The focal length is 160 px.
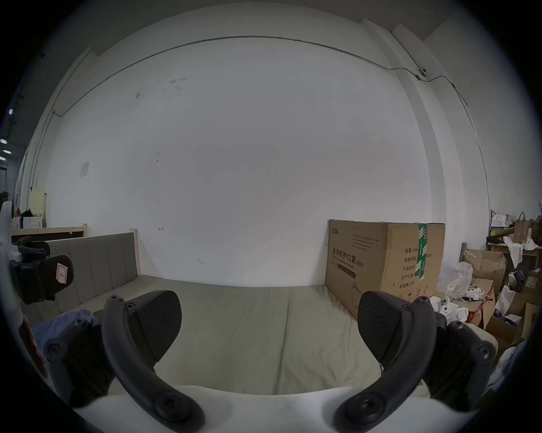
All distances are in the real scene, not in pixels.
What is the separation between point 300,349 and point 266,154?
1.14 meters

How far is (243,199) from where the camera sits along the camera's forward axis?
3.541 feet

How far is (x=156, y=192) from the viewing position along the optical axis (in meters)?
1.04

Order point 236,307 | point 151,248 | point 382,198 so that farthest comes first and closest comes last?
point 382,198
point 151,248
point 236,307

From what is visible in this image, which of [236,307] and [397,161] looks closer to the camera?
[236,307]

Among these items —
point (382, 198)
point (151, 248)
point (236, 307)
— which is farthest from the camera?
point (382, 198)

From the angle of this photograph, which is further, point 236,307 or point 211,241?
point 211,241

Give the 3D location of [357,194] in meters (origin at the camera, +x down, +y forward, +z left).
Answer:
(-0.177, 1.127, -0.670)

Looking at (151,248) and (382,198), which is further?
(382,198)

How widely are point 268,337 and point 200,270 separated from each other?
2.398 ft

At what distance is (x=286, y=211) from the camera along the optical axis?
1097 mm

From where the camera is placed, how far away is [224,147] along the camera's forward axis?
1.07m

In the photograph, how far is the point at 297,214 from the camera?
1.10 m

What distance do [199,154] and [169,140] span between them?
34.2 cm

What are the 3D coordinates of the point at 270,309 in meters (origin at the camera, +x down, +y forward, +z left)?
(0.500, 0.777, 0.003)

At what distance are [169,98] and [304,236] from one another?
1.73 m

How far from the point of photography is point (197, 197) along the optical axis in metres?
1.06

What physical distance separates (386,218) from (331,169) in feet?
2.13

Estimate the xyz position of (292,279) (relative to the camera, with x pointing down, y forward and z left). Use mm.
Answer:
(453, 1101, -157)

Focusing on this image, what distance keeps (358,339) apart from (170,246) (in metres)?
1.29

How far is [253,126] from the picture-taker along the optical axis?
3.550 ft

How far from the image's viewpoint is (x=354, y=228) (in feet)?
2.59

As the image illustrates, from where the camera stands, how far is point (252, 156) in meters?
1.08
